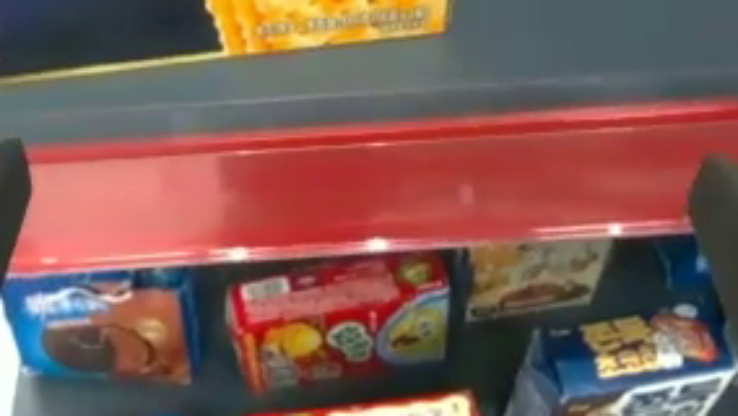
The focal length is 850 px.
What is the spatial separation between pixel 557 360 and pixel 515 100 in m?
0.259

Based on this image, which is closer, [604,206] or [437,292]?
[604,206]

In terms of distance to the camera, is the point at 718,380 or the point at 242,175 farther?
the point at 718,380

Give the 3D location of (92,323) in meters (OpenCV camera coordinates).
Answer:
(-0.197, 0.083, 0.590)

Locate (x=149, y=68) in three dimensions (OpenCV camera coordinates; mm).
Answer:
(-67, -42, 255)

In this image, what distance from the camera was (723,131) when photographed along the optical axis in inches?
10.14

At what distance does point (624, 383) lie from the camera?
0.467 meters

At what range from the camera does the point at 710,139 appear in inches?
10.17

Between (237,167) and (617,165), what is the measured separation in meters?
0.111

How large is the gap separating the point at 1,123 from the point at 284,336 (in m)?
0.366

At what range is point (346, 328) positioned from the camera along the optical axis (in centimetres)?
59.1

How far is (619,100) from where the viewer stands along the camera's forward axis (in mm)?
254

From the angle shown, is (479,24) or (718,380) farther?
(718,380)

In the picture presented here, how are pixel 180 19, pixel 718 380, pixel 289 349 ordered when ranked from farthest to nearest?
pixel 289 349
pixel 718 380
pixel 180 19

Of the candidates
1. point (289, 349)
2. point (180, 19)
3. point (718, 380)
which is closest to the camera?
point (180, 19)

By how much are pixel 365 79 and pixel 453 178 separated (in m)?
0.039

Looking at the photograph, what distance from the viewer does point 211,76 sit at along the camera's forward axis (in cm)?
25.3

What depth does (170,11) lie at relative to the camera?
9.54 inches

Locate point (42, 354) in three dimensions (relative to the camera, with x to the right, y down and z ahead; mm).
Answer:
(-242, 109, 609)

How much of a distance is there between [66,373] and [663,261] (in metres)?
0.461

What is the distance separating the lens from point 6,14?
0.233 meters

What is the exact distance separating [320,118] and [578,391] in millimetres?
279

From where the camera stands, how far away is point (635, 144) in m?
0.256
